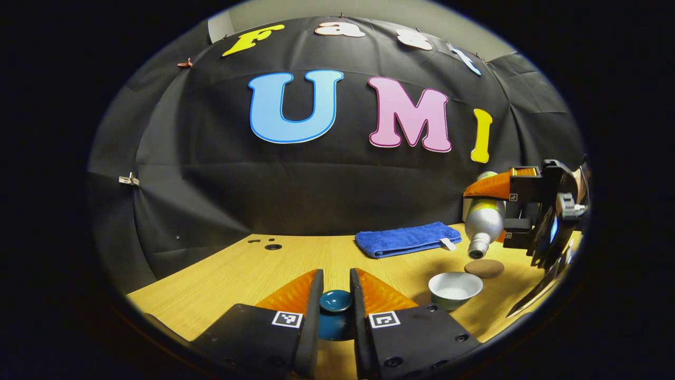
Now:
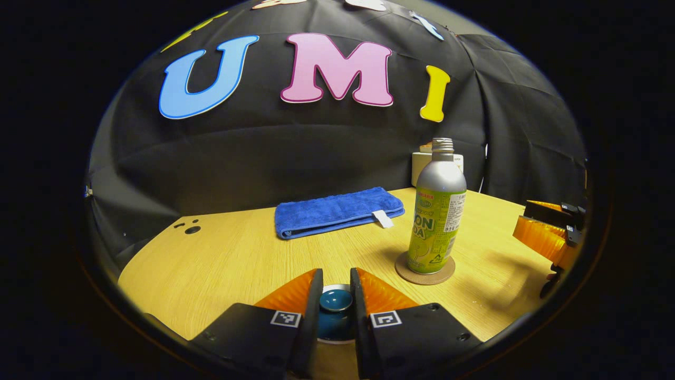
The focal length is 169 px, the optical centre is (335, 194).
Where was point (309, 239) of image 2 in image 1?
[395, 259]
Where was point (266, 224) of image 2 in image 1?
[350, 247]
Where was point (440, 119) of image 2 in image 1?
[486, 160]
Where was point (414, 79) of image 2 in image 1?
[465, 123]
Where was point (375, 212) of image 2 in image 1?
[442, 239]
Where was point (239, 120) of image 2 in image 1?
[333, 155]
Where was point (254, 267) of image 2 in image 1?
hidden
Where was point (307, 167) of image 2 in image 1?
[385, 201]
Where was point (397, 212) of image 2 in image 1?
[457, 240]
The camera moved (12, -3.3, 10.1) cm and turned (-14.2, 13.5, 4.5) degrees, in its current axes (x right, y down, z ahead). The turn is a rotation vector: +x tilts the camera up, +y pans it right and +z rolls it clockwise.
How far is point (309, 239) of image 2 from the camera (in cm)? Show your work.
Match in image 1: (395, 259)
Lens distortion: too large to triangulate
Estimated depth ≈ 34.2 cm
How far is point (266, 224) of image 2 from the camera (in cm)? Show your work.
Match in image 1: (350, 247)
Lens distortion: too large to triangulate
Estimated depth ≈ 42.7 cm
